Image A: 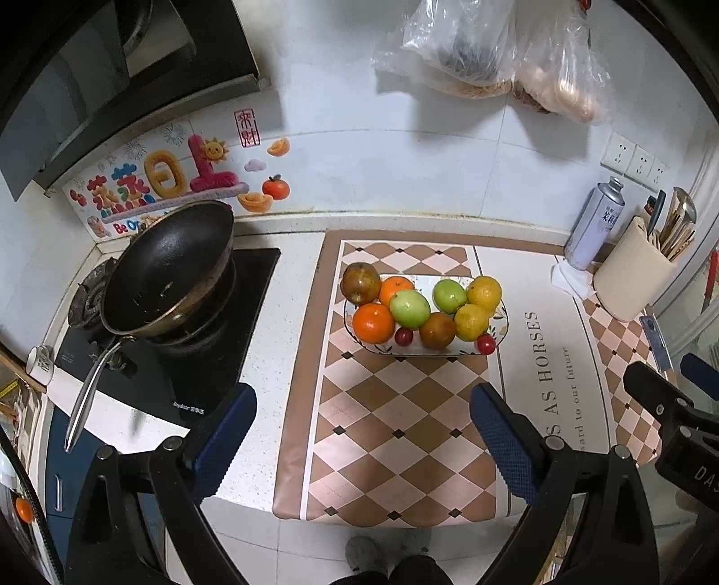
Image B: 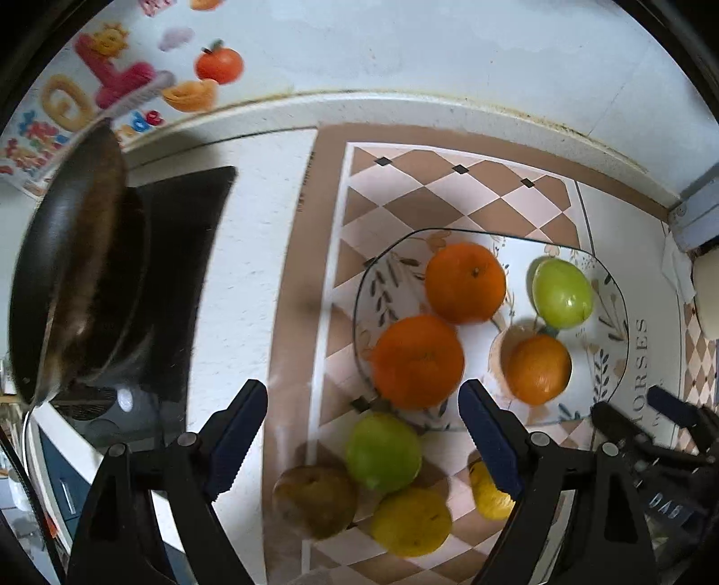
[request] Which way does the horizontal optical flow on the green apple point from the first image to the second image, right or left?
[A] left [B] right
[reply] B
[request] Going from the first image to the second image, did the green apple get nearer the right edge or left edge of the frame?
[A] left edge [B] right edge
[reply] B
